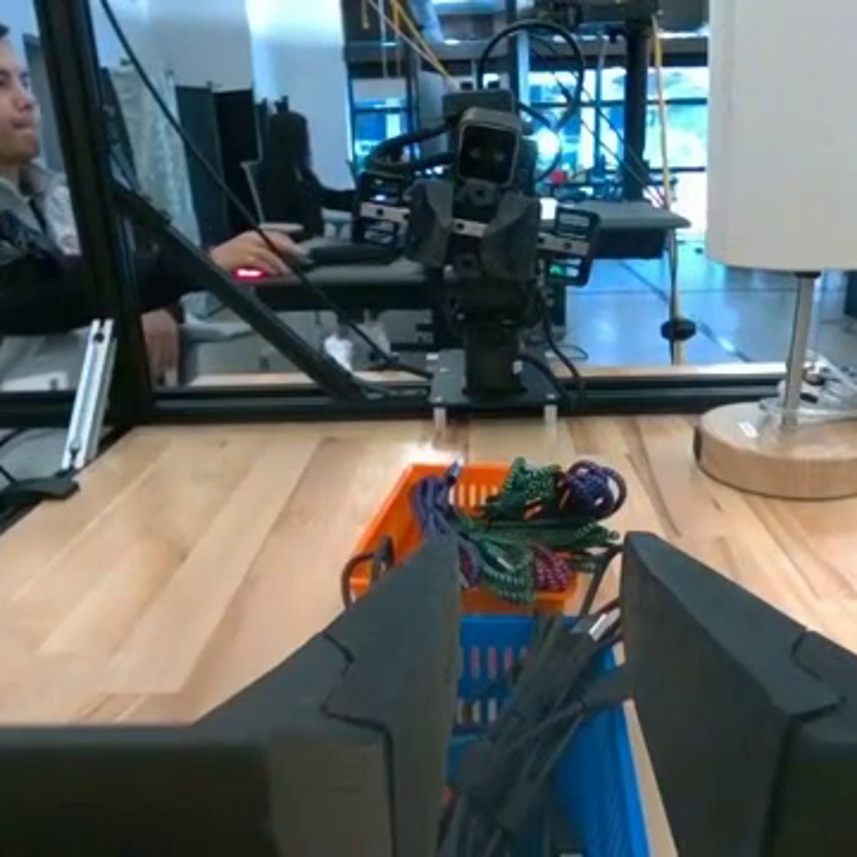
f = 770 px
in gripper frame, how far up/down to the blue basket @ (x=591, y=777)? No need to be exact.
15cm down
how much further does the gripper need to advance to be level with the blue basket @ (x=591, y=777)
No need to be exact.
11cm
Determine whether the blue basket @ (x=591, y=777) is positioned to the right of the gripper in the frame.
yep
